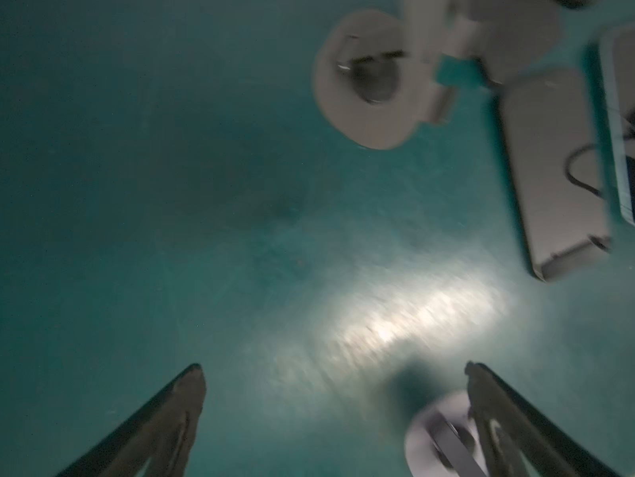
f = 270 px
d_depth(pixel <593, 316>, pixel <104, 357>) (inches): 1.2
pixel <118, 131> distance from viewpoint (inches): 6.8
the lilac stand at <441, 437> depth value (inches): 8.1
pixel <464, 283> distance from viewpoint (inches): 8.0
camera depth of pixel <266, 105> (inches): 7.0
